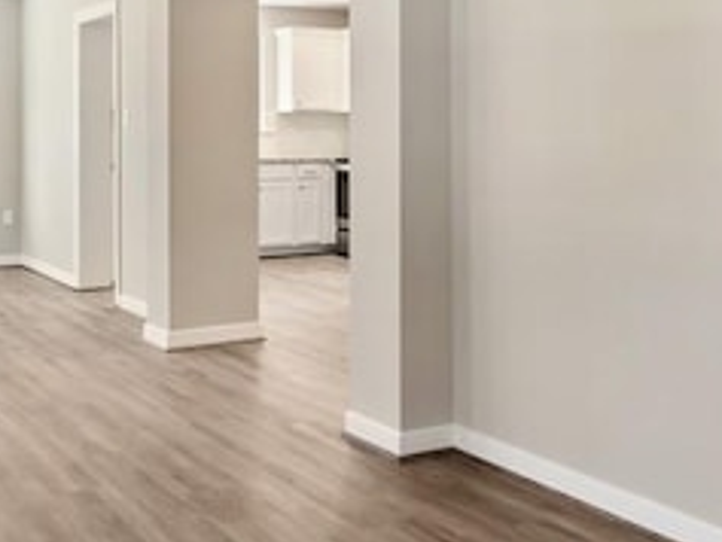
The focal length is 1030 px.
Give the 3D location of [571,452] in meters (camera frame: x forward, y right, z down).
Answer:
(3.47, 0.65, 0.56)

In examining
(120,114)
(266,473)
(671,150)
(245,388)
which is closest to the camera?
(671,150)

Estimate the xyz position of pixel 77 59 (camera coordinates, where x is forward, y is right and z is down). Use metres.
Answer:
(7.05, -2.01, -1.50)

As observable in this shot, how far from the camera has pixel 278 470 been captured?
367cm

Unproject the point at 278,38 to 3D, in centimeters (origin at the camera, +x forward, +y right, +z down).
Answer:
(946, -78, -219)

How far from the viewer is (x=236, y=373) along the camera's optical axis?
5.04m

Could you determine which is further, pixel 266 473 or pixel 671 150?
pixel 266 473

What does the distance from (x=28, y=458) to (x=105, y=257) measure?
3775 millimetres

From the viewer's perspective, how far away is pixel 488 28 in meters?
3.60

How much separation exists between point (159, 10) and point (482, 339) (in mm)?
2680

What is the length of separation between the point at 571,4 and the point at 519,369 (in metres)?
1.24

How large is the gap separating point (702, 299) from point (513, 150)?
858mm

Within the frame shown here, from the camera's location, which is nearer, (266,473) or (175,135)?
(266,473)

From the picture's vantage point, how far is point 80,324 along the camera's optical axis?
613cm

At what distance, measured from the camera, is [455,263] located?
385 centimetres

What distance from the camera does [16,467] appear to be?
11.8ft

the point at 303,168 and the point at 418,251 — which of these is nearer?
the point at 418,251

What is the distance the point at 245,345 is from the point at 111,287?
6.92 feet

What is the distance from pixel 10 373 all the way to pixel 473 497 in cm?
252

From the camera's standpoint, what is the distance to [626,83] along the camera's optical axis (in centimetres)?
314

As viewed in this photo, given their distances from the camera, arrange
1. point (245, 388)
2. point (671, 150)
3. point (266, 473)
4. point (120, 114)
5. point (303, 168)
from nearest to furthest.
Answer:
1. point (671, 150)
2. point (266, 473)
3. point (245, 388)
4. point (120, 114)
5. point (303, 168)

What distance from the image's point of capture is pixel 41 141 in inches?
314

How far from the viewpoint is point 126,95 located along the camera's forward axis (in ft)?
20.8
